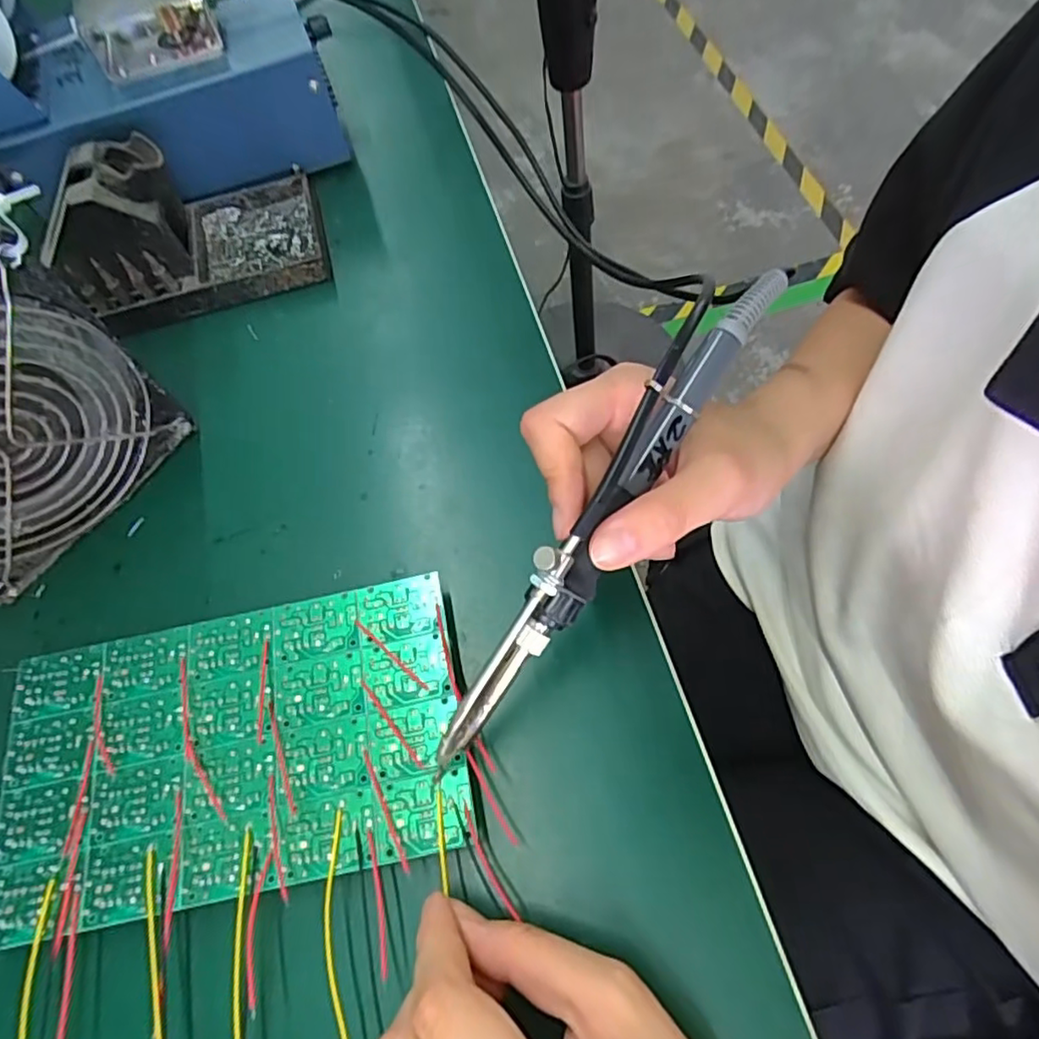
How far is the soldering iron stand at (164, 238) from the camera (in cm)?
34.4
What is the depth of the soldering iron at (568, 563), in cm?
21.4
